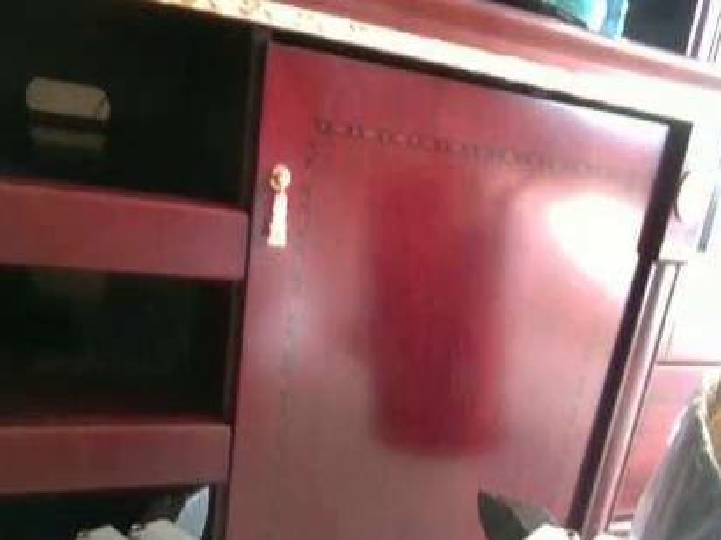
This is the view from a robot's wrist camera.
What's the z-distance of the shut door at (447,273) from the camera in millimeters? 585 millimeters from the camera.
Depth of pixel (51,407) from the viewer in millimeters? About 492 millimeters from the camera.
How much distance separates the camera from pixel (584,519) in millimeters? 742 millimeters.
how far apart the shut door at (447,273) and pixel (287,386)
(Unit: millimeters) Around 181 millimeters, point to point.
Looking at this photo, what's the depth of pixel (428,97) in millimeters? I'd say 535 millimeters.
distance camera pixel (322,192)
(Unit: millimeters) I'd estimate 516 millimeters.
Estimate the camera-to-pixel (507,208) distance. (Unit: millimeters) Its depth is about 595 millimeters.
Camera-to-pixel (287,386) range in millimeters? 547 millimeters or so.
